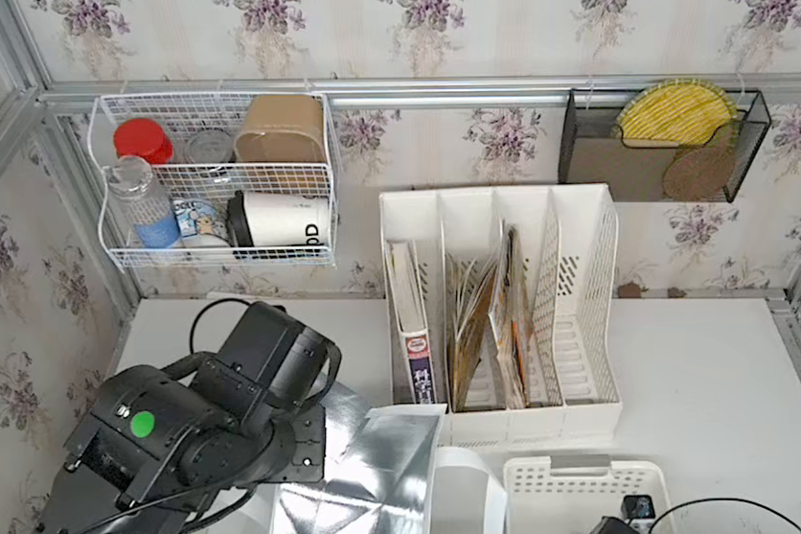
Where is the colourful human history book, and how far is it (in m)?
(514, 350), 0.912 m
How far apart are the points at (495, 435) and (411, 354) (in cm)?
20.5
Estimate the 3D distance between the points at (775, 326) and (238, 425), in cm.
102.6
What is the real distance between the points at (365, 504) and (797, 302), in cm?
86.4
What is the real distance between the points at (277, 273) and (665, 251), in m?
0.68
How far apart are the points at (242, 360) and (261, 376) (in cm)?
1.7
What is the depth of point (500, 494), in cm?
78.0
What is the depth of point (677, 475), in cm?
100.3
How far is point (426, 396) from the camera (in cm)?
93.5
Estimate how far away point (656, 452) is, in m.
1.05
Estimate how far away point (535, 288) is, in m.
1.13
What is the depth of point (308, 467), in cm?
57.1
